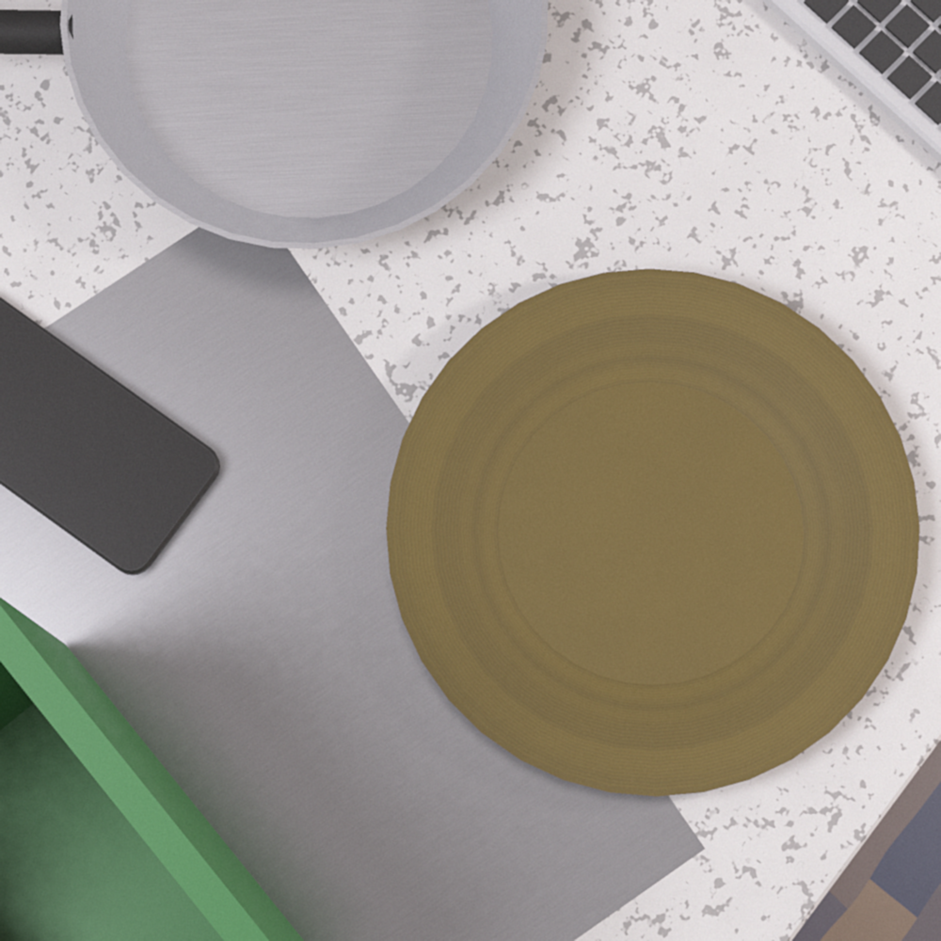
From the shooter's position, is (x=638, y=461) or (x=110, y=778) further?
(x=638, y=461)

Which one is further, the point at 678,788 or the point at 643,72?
the point at 643,72

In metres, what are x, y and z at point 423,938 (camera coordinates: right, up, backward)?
(-0.022, -0.224, -1.264)

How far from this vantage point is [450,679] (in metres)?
1.268

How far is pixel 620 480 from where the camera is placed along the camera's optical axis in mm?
1298

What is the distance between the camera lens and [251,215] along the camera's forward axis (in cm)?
131.2

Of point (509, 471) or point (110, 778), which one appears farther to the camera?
point (509, 471)

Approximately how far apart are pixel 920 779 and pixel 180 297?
1.023m

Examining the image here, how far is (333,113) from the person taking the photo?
4.366 feet

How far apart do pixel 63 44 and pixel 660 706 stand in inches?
17.13

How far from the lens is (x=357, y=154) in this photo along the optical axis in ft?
4.354

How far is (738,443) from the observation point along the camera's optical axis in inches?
51.24

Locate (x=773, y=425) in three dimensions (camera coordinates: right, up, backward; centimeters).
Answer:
(15.0, 2.2, -130.1)

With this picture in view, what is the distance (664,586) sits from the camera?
1.289 m

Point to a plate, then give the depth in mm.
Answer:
(652, 532), 1294 mm

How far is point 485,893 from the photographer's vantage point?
4.158 ft

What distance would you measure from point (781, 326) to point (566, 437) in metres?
0.119

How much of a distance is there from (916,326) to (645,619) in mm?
201
